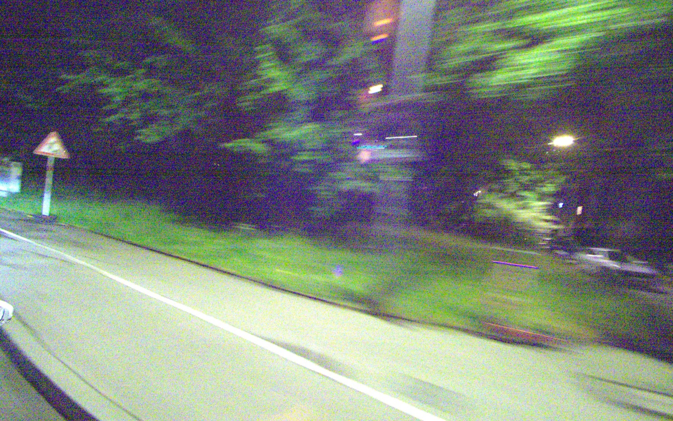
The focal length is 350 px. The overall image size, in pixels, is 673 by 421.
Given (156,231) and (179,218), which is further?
(179,218)

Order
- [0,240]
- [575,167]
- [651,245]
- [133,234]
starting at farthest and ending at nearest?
[651,245], [133,234], [575,167], [0,240]

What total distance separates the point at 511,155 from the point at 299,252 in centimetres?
654

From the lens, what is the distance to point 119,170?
2687 cm

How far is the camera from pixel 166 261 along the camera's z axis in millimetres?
7176

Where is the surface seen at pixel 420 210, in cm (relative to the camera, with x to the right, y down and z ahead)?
(598, -68, 2522)

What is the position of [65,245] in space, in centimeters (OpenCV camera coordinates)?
(-583, 53, 739)

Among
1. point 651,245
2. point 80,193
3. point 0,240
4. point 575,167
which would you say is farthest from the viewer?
point 651,245

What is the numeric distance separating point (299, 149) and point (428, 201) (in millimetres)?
13392

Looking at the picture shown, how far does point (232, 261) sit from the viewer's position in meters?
7.25

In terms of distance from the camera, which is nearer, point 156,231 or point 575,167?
point 575,167

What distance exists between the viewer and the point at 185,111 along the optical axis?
11.1 meters

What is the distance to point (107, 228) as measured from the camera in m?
9.90

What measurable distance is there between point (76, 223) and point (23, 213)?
308 cm

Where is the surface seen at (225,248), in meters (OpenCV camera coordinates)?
(-2.62, 0.64, 8.03)

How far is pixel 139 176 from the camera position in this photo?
26.8 m

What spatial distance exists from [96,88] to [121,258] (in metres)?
8.48

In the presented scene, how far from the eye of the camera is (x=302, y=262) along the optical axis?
24.0 feet

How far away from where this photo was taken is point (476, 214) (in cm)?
2030

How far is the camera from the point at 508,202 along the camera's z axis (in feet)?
55.2

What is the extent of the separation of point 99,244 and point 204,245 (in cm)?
238

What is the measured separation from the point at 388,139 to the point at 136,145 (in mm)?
10232

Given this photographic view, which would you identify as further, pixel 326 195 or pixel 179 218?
pixel 179 218
